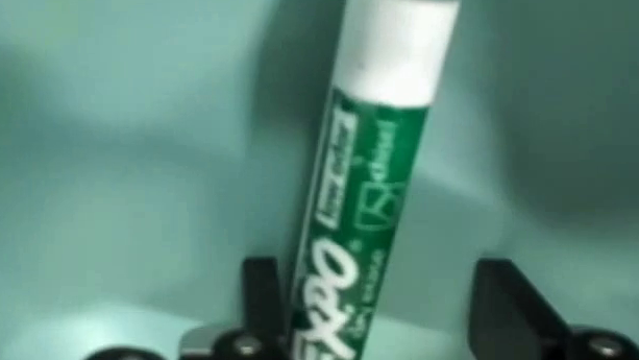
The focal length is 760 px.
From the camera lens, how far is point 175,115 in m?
0.151

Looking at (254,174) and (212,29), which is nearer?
(212,29)

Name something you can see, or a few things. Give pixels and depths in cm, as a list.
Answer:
- marker (369, 168): 14.1 cm

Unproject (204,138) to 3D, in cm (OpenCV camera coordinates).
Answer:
(-2.4, -0.9, 15.6)

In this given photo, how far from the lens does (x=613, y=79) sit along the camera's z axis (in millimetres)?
138

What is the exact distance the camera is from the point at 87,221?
0.156 meters

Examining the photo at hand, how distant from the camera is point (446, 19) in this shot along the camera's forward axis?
0.436 feet

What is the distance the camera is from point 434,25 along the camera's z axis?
0.132m

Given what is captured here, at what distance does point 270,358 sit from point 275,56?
0.191 feet

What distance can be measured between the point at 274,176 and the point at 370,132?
0.030 meters

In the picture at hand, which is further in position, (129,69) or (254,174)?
(254,174)

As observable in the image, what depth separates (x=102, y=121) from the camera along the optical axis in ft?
0.467

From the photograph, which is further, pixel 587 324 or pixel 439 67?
pixel 587 324

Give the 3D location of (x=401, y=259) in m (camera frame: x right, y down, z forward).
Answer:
(0.018, 0.018, 0.174)

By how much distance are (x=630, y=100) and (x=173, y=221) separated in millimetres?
91

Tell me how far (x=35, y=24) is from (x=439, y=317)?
116 millimetres

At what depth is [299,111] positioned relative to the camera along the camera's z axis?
15.4 centimetres

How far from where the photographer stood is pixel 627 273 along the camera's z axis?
16.6cm
